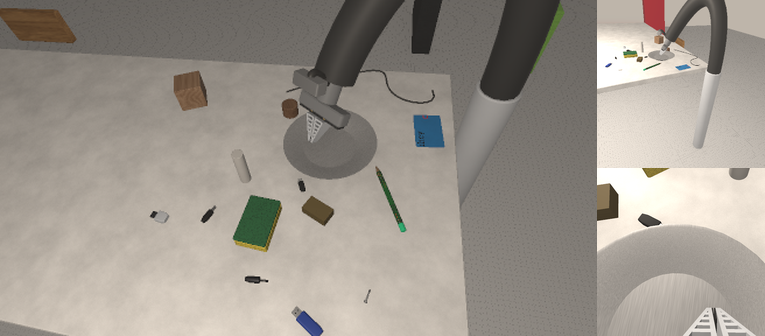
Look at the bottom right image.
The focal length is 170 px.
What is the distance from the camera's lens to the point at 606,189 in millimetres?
172

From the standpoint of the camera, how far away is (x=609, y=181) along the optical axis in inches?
7.79

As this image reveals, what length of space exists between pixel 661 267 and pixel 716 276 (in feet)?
0.16

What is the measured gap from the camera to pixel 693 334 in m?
0.09

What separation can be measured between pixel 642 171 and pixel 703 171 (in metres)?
0.07

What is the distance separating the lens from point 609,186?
0.17 m

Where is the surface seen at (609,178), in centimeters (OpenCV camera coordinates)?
(-8.0, -8.2, 19.9)

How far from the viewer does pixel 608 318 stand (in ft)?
0.47

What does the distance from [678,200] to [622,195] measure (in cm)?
6.2

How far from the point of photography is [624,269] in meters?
0.15

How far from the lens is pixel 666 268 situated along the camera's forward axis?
14.9 centimetres

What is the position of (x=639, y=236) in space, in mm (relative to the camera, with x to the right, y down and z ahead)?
(-35, -13, 147)

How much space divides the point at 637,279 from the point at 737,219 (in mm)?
109

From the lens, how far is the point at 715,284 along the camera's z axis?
0.455 feet

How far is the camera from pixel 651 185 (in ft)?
0.62

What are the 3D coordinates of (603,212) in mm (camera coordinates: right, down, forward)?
(-73, -38, 169)

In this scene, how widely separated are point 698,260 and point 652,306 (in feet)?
0.17
